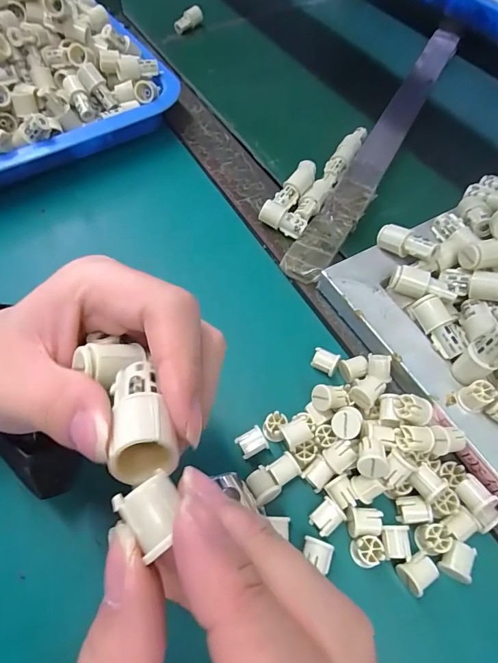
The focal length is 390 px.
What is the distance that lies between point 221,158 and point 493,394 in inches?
12.41

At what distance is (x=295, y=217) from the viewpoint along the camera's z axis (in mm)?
331

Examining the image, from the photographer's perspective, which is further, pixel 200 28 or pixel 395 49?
pixel 395 49

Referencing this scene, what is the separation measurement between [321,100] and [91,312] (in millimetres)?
466

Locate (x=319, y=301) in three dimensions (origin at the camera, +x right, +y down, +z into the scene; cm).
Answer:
(5.5, -2.4, 30.6)

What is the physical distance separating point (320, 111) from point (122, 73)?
0.238 m

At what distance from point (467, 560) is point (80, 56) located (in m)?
0.502

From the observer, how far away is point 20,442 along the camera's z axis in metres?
0.203

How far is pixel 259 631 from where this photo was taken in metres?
0.077

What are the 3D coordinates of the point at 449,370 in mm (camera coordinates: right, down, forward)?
(129, 25, 254)

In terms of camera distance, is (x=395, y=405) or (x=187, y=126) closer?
(x=395, y=405)

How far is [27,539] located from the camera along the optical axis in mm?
248

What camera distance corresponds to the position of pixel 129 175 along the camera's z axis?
400mm

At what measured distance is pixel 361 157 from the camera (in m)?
0.384

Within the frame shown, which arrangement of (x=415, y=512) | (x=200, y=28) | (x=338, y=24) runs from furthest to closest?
(x=338, y=24)
(x=200, y=28)
(x=415, y=512)

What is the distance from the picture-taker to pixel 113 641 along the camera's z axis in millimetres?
86

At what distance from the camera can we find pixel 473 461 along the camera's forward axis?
0.230 m

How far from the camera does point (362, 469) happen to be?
21.8cm

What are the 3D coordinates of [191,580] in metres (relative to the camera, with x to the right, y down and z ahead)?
(-0.012, 0.051, 0.081)

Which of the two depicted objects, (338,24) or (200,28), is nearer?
(200,28)

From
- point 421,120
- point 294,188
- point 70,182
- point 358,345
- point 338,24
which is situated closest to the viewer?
point 358,345

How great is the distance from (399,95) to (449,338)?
344 millimetres
